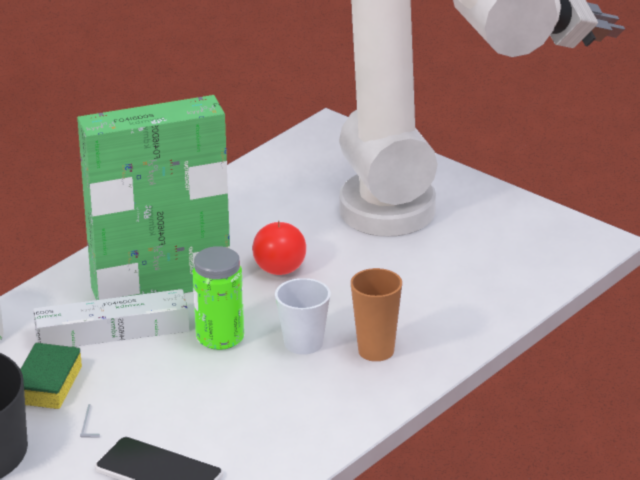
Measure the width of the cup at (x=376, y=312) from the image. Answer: about 0.06 metres
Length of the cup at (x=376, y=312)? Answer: about 0.12 metres
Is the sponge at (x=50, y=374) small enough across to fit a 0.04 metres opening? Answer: no
